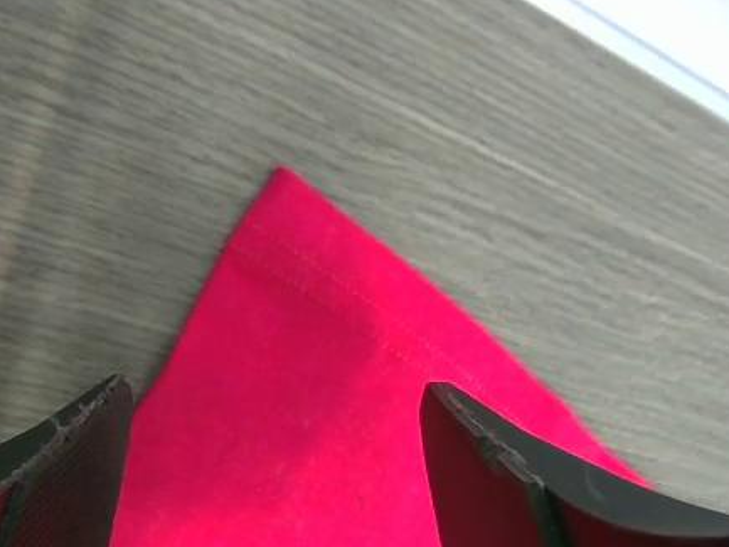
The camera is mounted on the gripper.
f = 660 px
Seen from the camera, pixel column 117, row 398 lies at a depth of 12.9 centimetres.
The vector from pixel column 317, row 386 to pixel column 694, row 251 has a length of 13.1 centimetres.
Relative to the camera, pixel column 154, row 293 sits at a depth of 14.9 centimetres.
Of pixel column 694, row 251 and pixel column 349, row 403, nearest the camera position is pixel column 349, row 403.
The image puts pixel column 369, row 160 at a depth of 17.0 centimetres.
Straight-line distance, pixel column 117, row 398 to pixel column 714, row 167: 19.2 centimetres.
